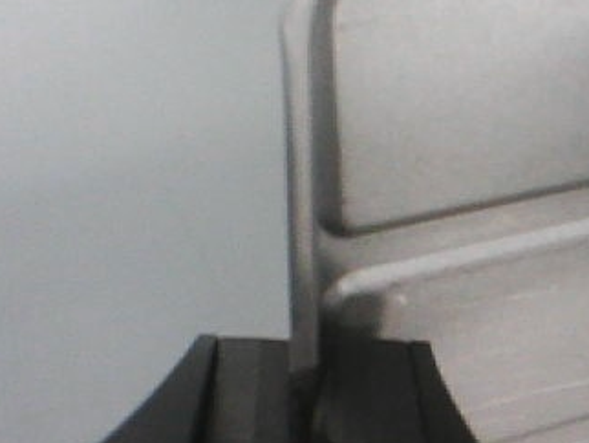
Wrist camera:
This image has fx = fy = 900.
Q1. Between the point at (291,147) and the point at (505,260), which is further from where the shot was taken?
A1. point at (505,260)

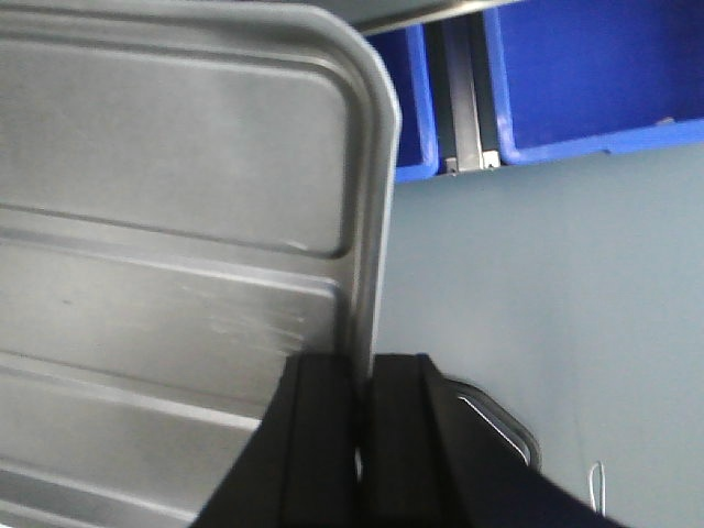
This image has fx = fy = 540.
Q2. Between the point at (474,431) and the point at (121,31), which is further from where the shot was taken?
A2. point at (121,31)

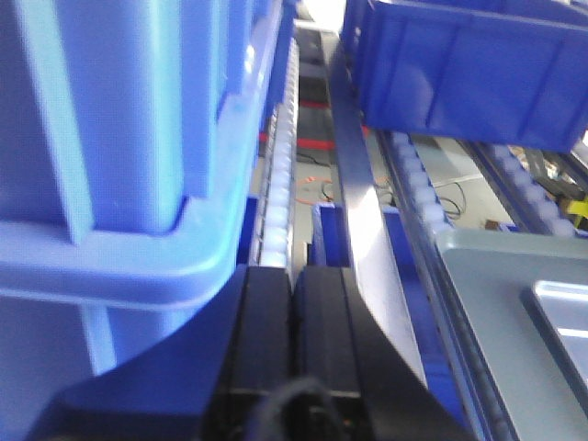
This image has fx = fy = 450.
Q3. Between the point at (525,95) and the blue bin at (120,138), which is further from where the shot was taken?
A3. point at (525,95)

